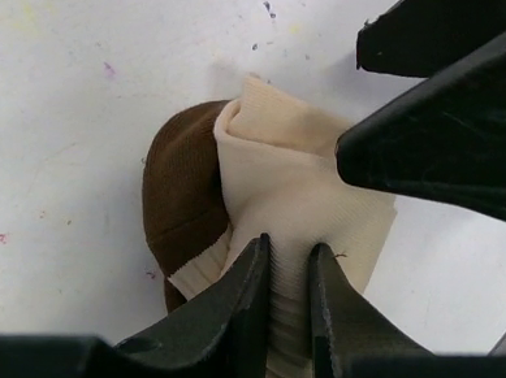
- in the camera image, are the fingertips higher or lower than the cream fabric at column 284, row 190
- lower
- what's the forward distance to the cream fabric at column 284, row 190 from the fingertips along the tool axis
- roughly 1.0 centimetres
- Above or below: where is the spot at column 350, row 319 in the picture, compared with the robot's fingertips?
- below
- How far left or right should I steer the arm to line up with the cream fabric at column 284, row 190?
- left: 0.2 centimetres
